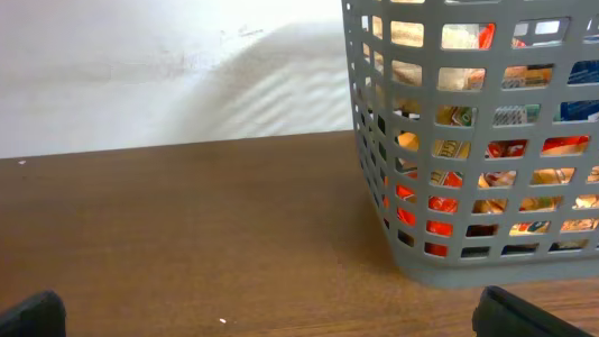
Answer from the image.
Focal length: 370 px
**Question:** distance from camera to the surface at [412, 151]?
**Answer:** 24.4 cm

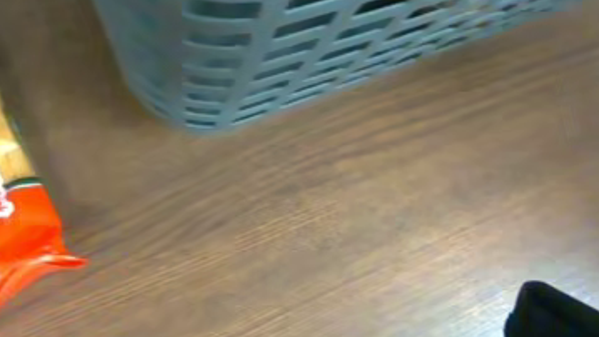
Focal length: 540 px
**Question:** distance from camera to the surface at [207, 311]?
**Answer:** 32.3 cm

